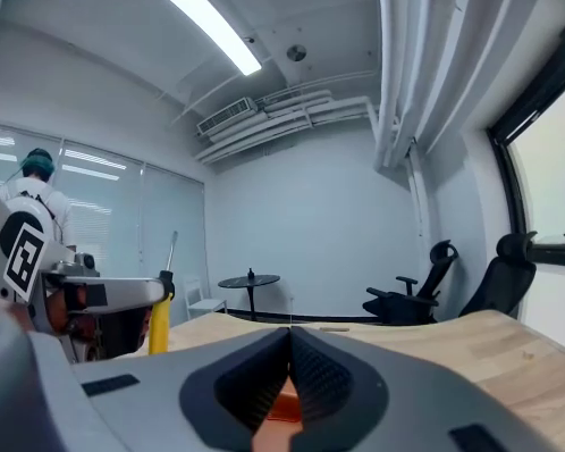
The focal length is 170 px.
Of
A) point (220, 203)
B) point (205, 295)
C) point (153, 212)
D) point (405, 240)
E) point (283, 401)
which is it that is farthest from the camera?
point (220, 203)

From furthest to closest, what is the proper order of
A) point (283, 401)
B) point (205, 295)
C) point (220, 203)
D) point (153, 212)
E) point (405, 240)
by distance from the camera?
point (220, 203) → point (205, 295) → point (153, 212) → point (405, 240) → point (283, 401)

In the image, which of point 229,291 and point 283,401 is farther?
point 229,291

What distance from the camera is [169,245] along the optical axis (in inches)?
84.01

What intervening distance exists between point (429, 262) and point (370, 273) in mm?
716

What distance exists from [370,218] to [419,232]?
2.020 ft

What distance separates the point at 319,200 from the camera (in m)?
2.25

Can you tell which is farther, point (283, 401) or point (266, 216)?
point (266, 216)

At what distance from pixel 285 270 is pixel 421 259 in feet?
5.46

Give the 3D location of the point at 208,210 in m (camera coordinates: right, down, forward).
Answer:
(-1.265, -0.274, 2.808)

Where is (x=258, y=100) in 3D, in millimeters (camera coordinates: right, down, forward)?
(-346, -1758, 2134)

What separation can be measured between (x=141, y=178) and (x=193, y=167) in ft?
2.98

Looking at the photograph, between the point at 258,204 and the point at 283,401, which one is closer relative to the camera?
the point at 283,401

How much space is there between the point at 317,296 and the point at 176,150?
118.98 inches

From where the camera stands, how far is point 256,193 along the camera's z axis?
103.80 inches

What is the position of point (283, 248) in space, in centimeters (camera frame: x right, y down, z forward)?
(0.7, 30.7, 236.2)

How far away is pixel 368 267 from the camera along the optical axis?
189.9 centimetres

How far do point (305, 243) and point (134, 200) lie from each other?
2.30 metres

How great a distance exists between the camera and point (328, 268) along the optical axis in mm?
2092

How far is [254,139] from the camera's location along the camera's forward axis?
7.809 feet

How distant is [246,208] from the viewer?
8.752 feet

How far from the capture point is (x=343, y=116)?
6.368 ft

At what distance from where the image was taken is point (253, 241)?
2.55 metres
